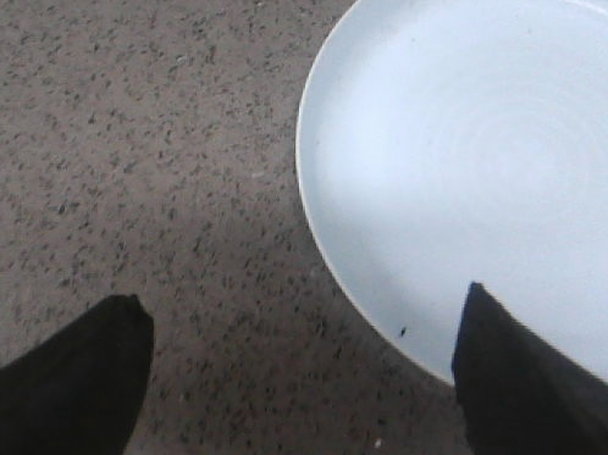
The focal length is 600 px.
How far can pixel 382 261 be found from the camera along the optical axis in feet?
0.759

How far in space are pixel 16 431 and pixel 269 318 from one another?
154 mm

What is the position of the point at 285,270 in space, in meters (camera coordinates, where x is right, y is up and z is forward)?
(-0.007, -0.016, 0.231)

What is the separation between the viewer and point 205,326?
0.224 m

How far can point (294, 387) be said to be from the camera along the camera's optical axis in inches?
8.57

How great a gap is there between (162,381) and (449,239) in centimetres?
12.0

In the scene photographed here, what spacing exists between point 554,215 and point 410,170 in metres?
0.058

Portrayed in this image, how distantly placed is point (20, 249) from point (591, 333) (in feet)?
0.713

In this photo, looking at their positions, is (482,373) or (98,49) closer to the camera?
(482,373)

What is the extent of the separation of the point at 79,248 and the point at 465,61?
17.7 centimetres

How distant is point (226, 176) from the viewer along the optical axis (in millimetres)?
242

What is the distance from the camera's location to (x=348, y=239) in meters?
0.232

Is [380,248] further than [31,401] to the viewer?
Yes

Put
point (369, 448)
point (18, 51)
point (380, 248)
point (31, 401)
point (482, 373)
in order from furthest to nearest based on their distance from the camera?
point (18, 51)
point (380, 248)
point (369, 448)
point (482, 373)
point (31, 401)

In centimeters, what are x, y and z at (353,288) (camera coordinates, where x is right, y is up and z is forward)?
(1.7, -2.1, 21.0)

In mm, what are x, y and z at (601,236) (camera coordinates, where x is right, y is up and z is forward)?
(115, -3, 234)

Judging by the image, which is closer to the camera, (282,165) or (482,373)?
(482,373)

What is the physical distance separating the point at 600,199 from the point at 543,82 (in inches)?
2.17

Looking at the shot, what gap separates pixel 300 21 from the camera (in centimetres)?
26.5

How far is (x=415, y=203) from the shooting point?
23.9cm

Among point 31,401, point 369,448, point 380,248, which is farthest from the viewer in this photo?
point 380,248

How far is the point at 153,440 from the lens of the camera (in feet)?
0.697

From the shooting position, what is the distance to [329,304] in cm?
22.7
